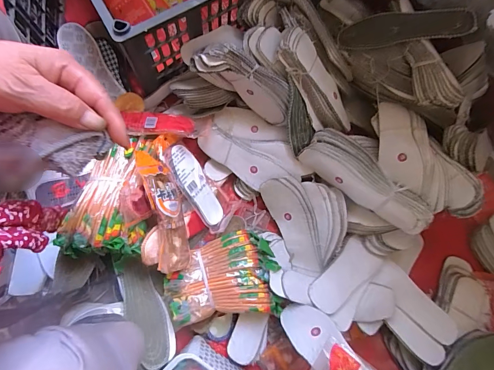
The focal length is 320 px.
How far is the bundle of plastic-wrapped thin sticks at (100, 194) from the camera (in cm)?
56.5
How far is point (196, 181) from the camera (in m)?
0.641
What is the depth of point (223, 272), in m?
0.548
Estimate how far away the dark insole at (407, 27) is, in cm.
60.6
